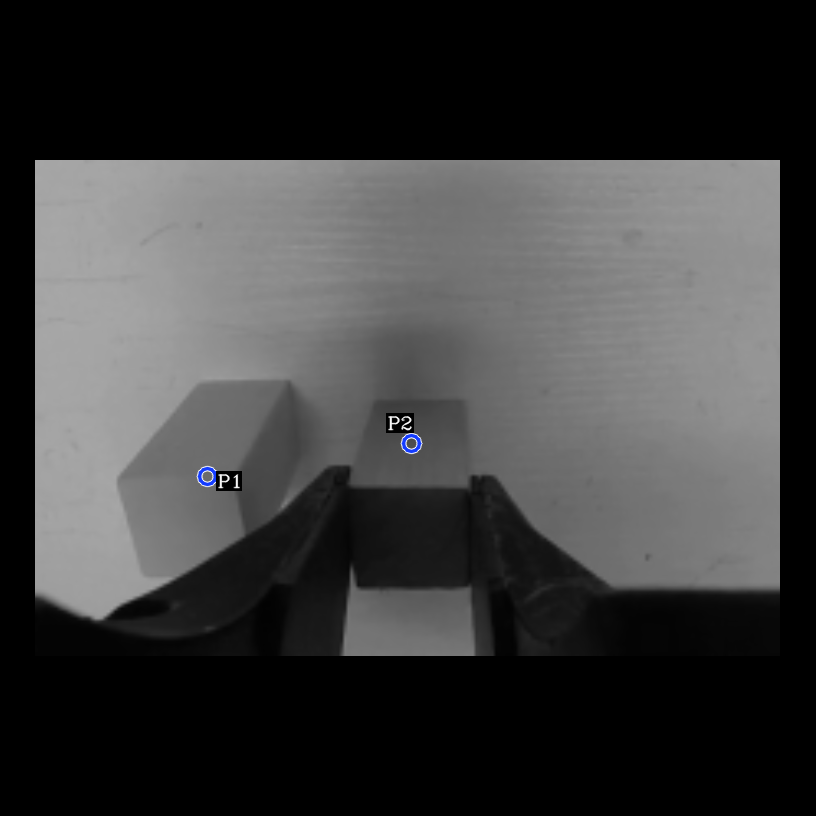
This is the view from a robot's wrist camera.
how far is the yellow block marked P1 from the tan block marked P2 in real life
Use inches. 1.8 inches.
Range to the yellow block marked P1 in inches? 5.2 inches.
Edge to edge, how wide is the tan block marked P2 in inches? 0.9 inches.
